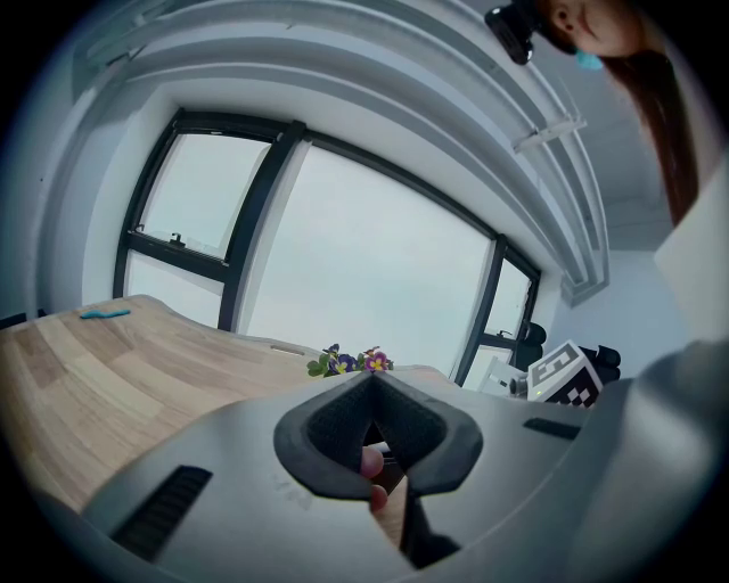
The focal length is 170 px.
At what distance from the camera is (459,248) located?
1.148 meters

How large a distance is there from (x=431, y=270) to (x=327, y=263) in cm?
66.5

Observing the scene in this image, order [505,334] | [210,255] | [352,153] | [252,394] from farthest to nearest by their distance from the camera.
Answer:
1. [505,334]
2. [352,153]
3. [210,255]
4. [252,394]

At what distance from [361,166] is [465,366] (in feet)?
5.227

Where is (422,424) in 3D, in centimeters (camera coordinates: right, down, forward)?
(2.3, 5.7, 5.9)

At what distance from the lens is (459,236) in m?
1.140

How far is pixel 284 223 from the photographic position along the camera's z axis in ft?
2.719

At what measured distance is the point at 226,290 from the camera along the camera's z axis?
691 mm

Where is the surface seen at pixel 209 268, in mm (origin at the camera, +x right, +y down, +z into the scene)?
(-780, -100, 669)

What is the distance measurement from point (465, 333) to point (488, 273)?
51.3cm

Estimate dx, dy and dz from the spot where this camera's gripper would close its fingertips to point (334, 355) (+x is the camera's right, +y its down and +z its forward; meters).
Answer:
(-0.076, 0.088, 0.232)

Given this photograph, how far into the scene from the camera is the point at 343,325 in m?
0.972

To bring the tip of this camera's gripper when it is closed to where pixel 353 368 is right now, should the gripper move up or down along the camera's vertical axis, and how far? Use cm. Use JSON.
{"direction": "down", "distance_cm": 10.9}

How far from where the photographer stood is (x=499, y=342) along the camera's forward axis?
4.467 feet

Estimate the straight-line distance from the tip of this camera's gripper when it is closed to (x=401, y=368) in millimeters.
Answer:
658

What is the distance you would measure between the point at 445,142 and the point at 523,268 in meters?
1.413

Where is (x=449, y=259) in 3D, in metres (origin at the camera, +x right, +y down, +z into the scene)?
(0.578, -0.206, 1.130)

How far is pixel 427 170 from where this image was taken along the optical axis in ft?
2.789

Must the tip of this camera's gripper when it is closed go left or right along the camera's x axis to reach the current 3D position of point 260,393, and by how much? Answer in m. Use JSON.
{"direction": "left", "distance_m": 0.243}

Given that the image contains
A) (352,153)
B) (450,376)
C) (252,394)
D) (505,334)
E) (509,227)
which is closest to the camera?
(252,394)

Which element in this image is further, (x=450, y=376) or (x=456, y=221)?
(x=450, y=376)

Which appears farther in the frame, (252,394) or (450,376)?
(450,376)

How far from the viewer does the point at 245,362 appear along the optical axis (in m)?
0.386

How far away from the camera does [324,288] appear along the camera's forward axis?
0.921 meters

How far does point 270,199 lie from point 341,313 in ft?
2.352

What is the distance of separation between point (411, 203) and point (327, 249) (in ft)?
2.001

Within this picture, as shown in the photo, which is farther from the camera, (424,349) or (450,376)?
(450,376)
